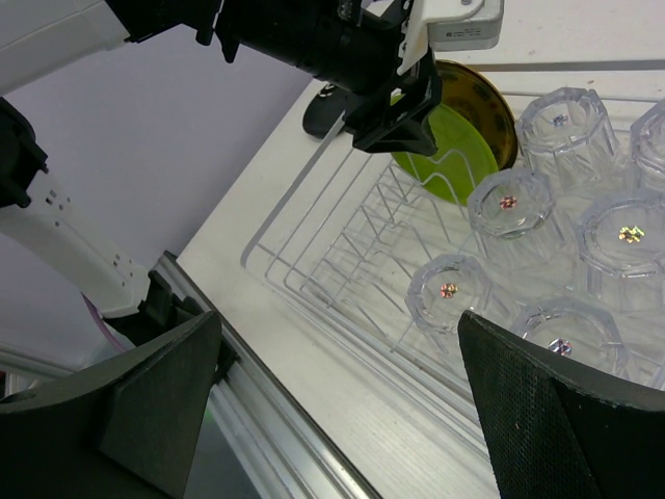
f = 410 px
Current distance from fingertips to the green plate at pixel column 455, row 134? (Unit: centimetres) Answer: 30.0
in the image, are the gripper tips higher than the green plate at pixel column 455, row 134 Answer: no
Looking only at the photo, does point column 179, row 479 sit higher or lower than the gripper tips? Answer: lower
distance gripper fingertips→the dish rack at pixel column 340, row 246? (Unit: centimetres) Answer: 41.2
